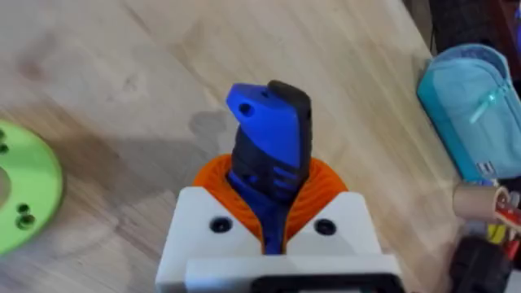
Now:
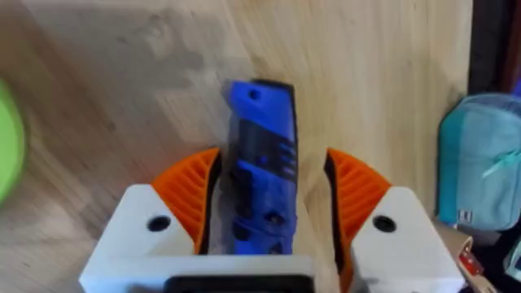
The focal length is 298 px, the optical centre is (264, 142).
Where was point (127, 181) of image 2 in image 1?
[137, 193]
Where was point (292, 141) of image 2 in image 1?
moved
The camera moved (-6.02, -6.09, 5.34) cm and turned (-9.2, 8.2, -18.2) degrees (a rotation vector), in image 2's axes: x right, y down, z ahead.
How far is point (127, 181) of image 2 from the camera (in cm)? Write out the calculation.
In image 1: (137, 193)
Lens distortion: small
With the camera's turn undone = (137, 193) rotated by (9.2, -8.2, 18.2) degrees = (81, 95)
Parallax in y = 95 - 181 = -86 px
Pixels from centre = 95 - 142 = -47 px
Depth = (focal length · move down - pixels from centre · move ahead) / parallax = (298 · (-6.09) - (-47) · 5.34) / (-86) = (-1814.82 - (-250.98)) / (-86) = -1563.84 / (-86) = 18.2 cm
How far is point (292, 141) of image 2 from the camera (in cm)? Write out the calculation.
In image 1: it moved, so can't triangulate
Depth by eye ≈ 19.9 cm
